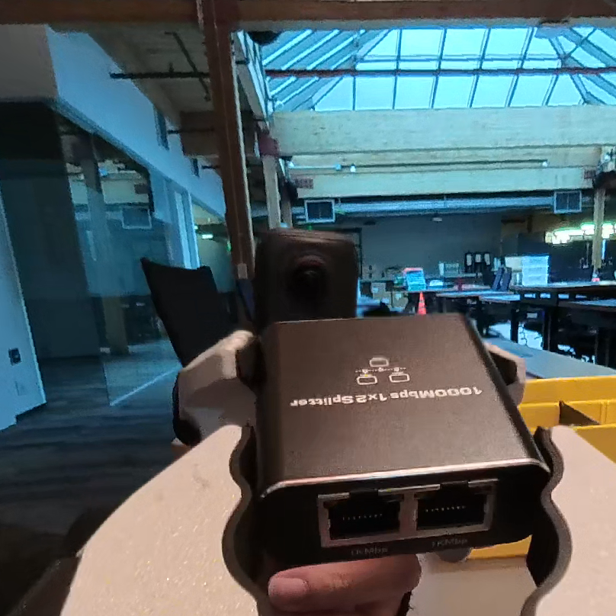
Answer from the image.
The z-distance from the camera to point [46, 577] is 86 millimetres.
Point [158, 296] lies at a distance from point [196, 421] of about 1185 millimetres.
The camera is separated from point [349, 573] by 191 millimetres.
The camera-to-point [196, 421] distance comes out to 166 millimetres.
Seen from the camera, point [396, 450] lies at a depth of 113 millimetres.
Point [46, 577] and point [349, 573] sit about 127 millimetres from each other.
